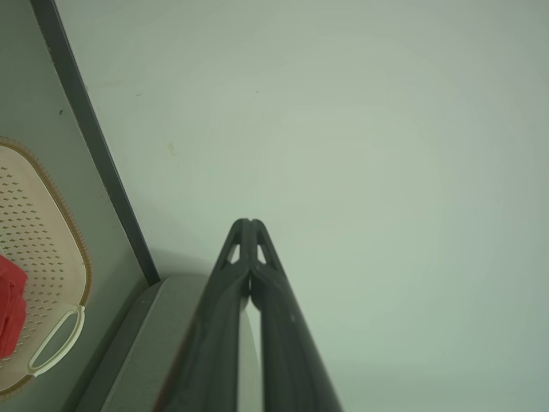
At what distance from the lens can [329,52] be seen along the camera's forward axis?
1.699 feet

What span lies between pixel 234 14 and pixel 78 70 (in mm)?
339

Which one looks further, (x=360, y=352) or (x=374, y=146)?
(x=360, y=352)

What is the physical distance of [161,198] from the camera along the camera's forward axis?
2.222 feet

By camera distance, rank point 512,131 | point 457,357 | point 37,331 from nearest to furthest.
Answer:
point 37,331, point 512,131, point 457,357

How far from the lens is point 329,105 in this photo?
562 mm

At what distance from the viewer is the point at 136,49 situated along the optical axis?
0.515 m

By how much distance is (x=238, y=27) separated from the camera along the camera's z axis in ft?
1.650

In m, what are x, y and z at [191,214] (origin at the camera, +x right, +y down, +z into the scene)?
(-0.213, 0.023, 0.700)

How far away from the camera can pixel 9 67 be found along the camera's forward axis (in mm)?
428

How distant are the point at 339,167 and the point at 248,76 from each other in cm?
26.8

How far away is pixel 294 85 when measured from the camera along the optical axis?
549 millimetres

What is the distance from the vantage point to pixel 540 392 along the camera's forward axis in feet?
3.211

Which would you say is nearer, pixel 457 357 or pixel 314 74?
pixel 314 74

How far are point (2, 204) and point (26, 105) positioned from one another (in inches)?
8.53

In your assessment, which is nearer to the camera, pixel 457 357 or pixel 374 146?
pixel 374 146

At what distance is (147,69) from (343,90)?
385mm

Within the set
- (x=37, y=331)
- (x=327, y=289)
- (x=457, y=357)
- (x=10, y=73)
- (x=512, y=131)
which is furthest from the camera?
(x=457, y=357)

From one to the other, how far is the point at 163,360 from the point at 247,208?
0.393m

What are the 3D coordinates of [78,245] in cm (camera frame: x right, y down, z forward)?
(-31.2, 6.2, 40.5)

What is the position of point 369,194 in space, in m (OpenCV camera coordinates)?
(0.213, -0.026, 0.650)

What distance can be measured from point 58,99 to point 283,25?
47.9 cm

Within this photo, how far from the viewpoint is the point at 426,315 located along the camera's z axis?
2.683ft
